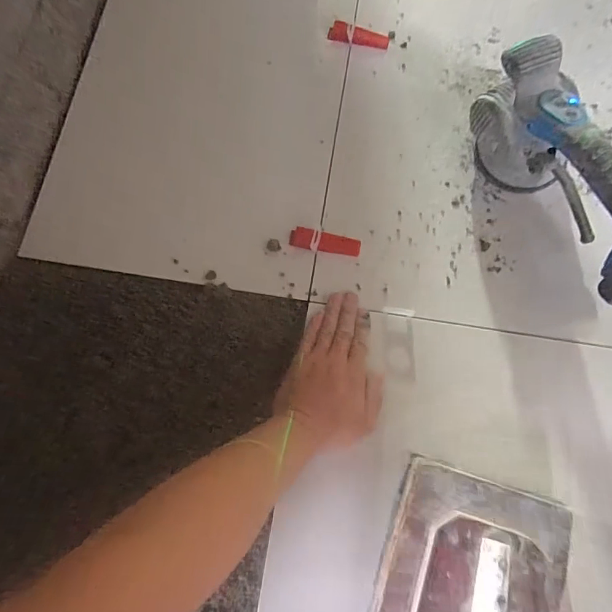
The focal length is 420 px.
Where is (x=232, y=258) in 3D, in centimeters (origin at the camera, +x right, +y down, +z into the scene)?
(-9.1, -5.9, 51.9)

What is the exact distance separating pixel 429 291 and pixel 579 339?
18.2cm

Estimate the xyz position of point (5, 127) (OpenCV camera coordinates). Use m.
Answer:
(-0.343, -0.203, 0.479)

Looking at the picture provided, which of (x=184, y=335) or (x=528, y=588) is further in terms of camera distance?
(x=184, y=335)

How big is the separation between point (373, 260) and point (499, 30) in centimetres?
39.9

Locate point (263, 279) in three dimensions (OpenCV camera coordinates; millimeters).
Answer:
(-52, -32, 508)

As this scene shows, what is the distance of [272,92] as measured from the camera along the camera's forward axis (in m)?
0.599

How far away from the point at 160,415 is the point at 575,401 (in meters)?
0.459

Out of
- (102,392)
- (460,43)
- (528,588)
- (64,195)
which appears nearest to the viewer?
(528,588)

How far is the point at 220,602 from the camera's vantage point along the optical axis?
422 millimetres

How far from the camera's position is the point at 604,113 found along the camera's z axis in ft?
1.849

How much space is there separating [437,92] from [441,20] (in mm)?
125

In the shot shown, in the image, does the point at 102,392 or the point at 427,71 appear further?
the point at 427,71

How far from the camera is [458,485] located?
1.346ft

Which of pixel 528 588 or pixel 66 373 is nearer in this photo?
pixel 528 588

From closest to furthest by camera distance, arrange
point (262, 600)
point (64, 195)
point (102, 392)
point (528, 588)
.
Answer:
1. point (528, 588)
2. point (262, 600)
3. point (102, 392)
4. point (64, 195)

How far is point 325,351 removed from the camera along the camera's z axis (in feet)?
1.493

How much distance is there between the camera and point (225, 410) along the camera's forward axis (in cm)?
47.6

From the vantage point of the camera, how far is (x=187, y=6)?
641 millimetres

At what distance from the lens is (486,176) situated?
21.23 inches

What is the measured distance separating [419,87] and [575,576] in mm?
605

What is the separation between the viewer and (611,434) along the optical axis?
0.454m

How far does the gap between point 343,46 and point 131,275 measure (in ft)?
1.419
